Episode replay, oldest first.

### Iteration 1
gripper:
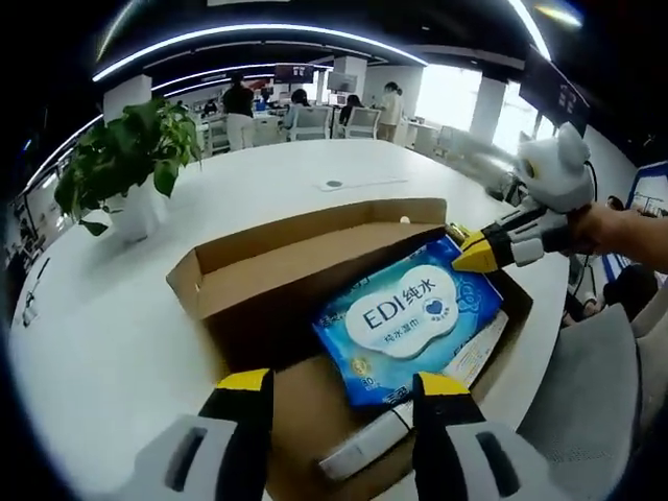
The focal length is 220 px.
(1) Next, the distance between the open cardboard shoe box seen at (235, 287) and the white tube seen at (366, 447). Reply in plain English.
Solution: The straight-line distance between the open cardboard shoe box seen at (235, 287) and the white tube seen at (366, 447) is 17.3cm.

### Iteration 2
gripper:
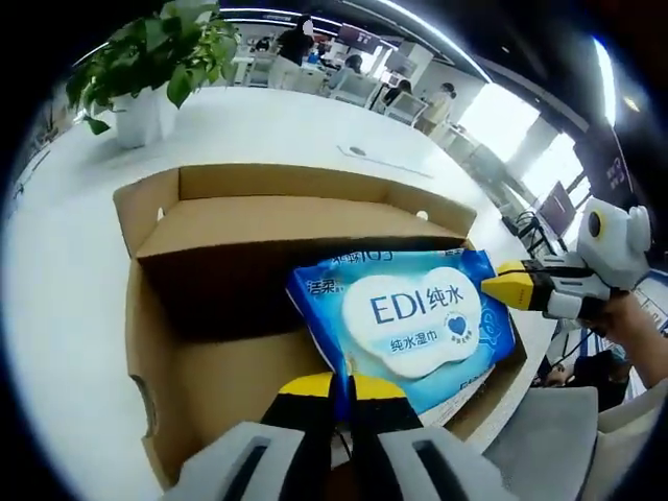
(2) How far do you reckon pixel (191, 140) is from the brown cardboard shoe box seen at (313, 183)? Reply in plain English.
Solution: The estimated distance from the brown cardboard shoe box seen at (313, 183) to pixel (191, 140) is 28.1cm.
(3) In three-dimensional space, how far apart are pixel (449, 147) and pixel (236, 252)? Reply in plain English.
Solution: The vector from pixel (449, 147) to pixel (236, 252) has a length of 500.5cm.
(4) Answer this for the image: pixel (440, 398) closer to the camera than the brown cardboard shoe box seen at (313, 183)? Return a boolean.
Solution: true
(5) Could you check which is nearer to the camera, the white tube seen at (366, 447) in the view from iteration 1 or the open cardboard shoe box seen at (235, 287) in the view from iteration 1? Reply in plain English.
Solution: Looking at the white tube seen at (366, 447) in the view from iteration 1 and the open cardboard shoe box seen at (235, 287) in the view from iteration 1, what sits nearer the lens is the white tube.

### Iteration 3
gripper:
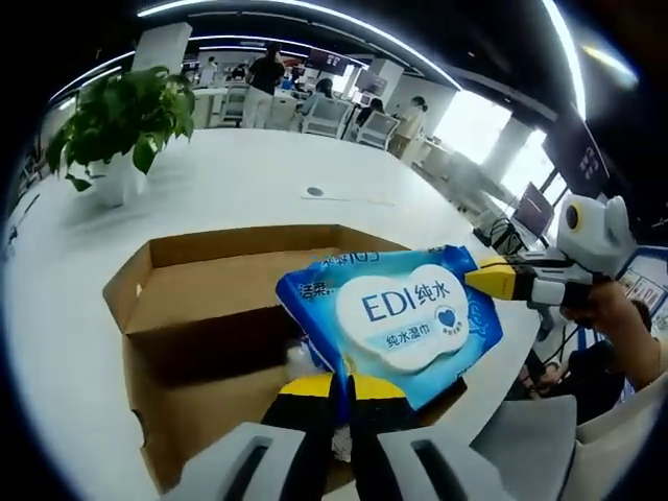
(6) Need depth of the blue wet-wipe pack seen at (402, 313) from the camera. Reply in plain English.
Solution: The image puts the blue wet-wipe pack seen at (402, 313) at a depth of 13.2cm.
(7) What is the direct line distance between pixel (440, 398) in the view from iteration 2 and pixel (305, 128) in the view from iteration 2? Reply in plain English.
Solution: The real-world distance between pixel (440, 398) in the view from iteration 2 and pixel (305, 128) in the view from iteration 2 is approximately 56.2cm.
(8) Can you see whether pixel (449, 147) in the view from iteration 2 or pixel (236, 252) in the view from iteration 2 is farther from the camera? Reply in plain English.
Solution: When pixel (449, 147) in the view from iteration 2 and pixel (236, 252) in the view from iteration 2 are compared by camera distance, the farther is pixel (449, 147) in the view from iteration 2.

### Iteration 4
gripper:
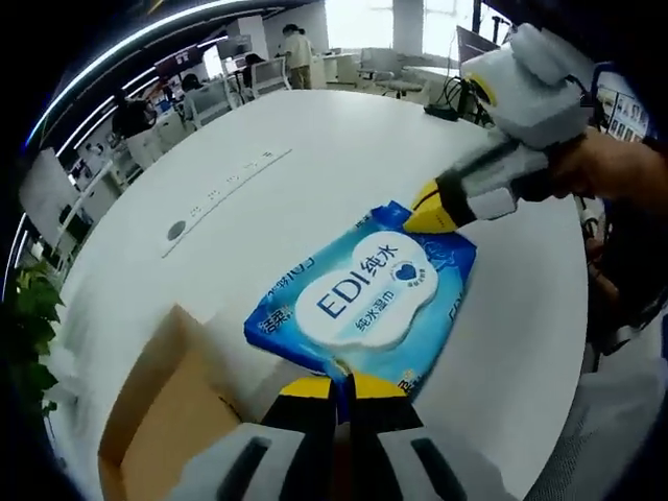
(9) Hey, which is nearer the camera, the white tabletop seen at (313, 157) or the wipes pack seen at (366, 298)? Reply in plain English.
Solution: Of the two, the white tabletop seen at (313, 157) and the wipes pack seen at (366, 298), the one nearest the camera is the wipes pack.
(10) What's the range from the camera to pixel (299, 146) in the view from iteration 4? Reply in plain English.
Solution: Pixel (299, 146) in the view from iteration 4 appears at a camera distance of 35.9cm.
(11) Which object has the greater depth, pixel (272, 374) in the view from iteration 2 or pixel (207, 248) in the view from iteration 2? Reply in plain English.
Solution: Of pixel (272, 374) in the view from iteration 2 and pixel (207, 248) in the view from iteration 2, the one with the larger depth is pixel (272, 374) in the view from iteration 2.
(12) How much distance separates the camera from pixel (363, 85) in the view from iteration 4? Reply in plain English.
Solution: From the lens, pixel (363, 85) in the view from iteration 4 is about 290.5cm away.
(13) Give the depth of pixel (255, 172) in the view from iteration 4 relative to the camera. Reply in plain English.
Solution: The distance from the camera to pixel (255, 172) in the view from iteration 4 is 32.6cm.
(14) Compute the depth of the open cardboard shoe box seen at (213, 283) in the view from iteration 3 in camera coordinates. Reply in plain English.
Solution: The depth of the open cardboard shoe box seen at (213, 283) in the view from iteration 3 is 20.6cm.
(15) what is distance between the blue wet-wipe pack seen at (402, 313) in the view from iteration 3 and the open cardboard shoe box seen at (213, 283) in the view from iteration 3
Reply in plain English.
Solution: The straight-line distance between the blue wet-wipe pack seen at (402, 313) in the view from iteration 3 and the open cardboard shoe box seen at (213, 283) in the view from iteration 3 is 19.2cm.
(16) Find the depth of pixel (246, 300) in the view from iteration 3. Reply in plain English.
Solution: Pixel (246, 300) in the view from iteration 3 appears at a camera distance of 18.2cm.
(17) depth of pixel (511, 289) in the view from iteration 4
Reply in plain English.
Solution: Pixel (511, 289) in the view from iteration 4 is at a depth of 19.3cm.
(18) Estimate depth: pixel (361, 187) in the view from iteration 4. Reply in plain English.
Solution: In camera coordinates, pixel (361, 187) in the view from iteration 4 has a depth of 28.0cm.
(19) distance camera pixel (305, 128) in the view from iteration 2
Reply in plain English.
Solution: Pixel (305, 128) in the view from iteration 2 is at a depth of 44.1cm.
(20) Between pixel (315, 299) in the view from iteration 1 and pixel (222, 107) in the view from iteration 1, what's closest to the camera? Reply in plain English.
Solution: The nearer to the camera, of pixel (315, 299) in the view from iteration 1 and pixel (222, 107) in the view from iteration 1, is pixel (315, 299) in the view from iteration 1.
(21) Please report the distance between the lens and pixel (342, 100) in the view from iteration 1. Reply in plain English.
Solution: Measured from the camera, pixel (342, 100) in the view from iteration 1 is 278.2cm away.
